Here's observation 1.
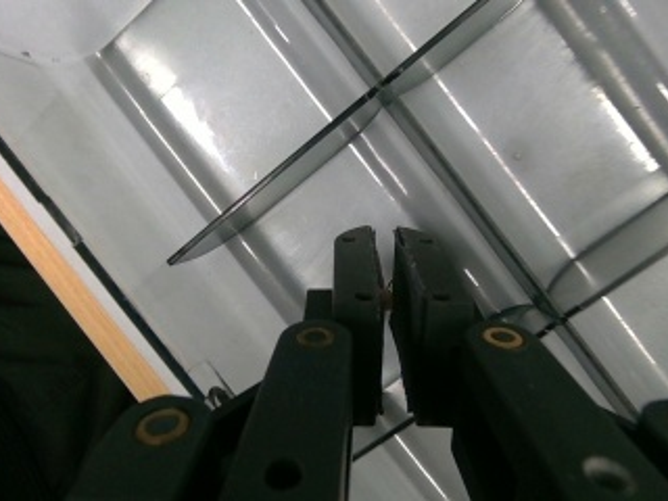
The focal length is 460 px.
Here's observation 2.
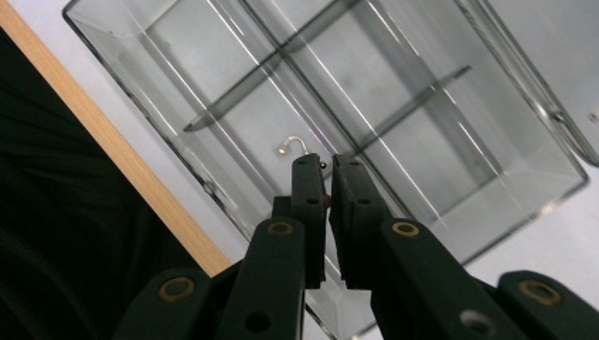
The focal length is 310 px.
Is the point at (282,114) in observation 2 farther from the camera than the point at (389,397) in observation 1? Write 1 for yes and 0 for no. 1
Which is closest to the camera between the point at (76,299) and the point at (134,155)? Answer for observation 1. The point at (134,155)
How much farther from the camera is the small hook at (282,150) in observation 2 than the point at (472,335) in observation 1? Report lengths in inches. 3.8 inches
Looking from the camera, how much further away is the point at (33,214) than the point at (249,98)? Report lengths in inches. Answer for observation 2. 2.5 inches
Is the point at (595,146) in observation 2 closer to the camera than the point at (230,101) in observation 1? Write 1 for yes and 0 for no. 0
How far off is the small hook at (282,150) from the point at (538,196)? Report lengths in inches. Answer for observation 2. 5.4 inches
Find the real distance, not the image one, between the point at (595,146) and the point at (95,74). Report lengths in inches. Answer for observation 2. 10.4 inches
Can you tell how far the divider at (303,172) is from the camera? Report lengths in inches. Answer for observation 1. 4.3 inches
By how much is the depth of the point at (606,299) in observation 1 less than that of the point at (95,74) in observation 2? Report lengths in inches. 2.2 inches
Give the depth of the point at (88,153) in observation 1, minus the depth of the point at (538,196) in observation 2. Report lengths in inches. -1.6 inches
